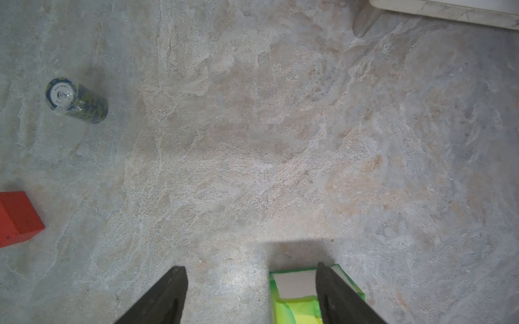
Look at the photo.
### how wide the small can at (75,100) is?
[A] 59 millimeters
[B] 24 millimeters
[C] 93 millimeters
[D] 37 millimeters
D

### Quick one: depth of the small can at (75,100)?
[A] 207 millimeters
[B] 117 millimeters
A

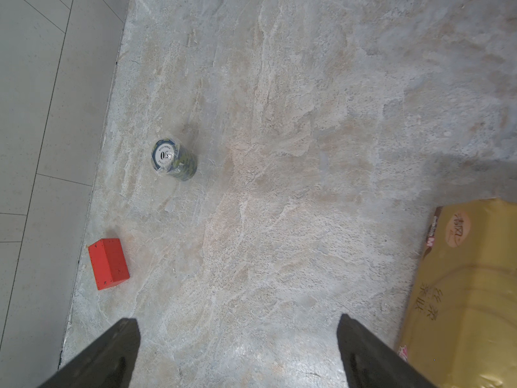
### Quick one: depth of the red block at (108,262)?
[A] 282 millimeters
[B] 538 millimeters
A

